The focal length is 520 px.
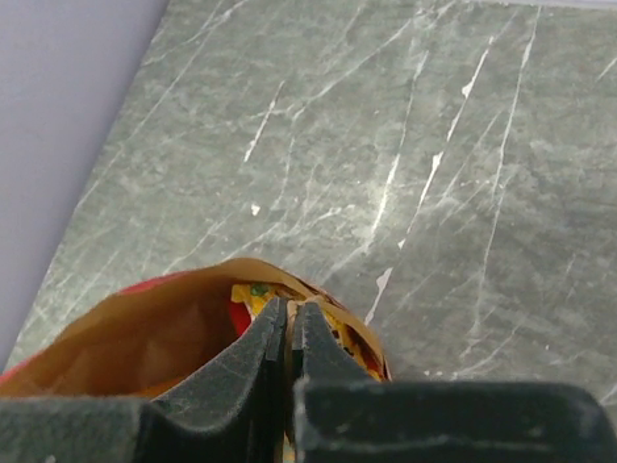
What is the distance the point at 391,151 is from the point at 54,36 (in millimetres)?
499

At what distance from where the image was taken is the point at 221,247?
1.930 ft

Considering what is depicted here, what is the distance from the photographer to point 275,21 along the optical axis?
64.2 cm

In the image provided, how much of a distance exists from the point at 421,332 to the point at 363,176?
0.16 meters

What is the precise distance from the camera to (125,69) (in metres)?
0.79

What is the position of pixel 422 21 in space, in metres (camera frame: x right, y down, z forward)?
(0.116, -0.213, 0.528)

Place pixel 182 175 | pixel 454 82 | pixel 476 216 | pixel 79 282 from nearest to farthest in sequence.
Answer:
pixel 476 216
pixel 454 82
pixel 182 175
pixel 79 282

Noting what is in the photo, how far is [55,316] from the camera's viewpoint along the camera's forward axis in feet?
2.35

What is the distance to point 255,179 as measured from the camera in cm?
58.9

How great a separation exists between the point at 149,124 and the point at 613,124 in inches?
22.10

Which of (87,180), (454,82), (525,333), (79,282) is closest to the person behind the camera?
(525,333)

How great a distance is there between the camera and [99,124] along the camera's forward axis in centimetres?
78.1

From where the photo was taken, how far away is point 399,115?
20.20 inches

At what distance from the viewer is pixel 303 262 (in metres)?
0.53

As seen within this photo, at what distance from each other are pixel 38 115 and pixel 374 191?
1.628ft

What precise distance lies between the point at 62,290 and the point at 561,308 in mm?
636

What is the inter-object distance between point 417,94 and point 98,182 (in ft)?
1.57

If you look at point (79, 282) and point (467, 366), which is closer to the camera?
point (467, 366)

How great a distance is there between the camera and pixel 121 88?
0.79 meters

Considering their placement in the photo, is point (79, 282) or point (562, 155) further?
point (79, 282)

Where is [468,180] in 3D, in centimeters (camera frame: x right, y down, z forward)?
(14.2, -4.5, 45.7)

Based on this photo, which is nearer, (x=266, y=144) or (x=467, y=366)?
(x=467, y=366)

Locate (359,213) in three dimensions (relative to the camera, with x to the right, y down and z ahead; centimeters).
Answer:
(5.0, -1.7, 50.7)
